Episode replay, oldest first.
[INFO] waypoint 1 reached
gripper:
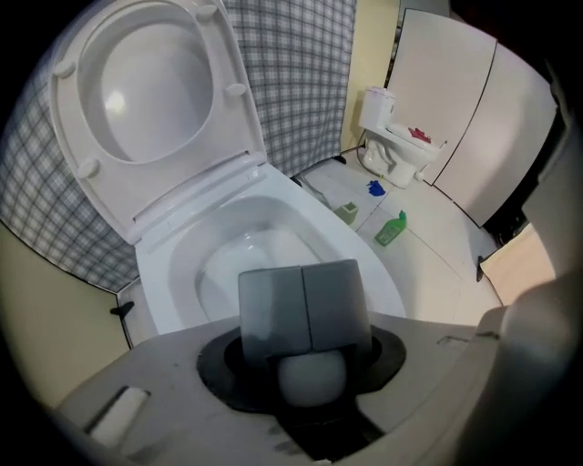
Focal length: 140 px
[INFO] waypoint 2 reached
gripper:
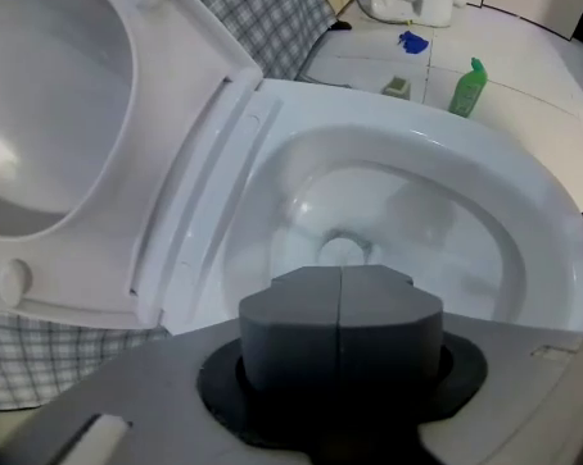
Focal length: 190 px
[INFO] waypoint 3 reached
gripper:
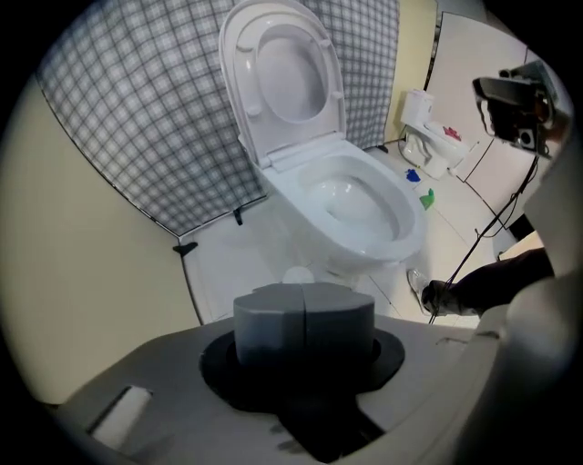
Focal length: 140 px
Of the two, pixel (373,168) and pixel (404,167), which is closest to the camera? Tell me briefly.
That would be pixel (373,168).
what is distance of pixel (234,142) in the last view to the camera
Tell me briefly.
About 21.4 inches.
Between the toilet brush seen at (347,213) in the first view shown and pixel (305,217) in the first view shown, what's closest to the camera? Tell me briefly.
Pixel (305,217) in the first view shown is nearer the lens.
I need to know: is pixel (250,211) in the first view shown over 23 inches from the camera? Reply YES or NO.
NO
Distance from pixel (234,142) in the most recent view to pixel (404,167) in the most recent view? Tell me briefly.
That's roughly 52.7 inches.
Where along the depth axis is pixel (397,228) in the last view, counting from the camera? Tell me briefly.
14.0 inches or so.
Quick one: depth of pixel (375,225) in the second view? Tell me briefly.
It's roughly 13.3 inches from the lens.
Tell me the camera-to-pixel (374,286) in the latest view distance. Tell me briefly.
Around 22.8 inches.
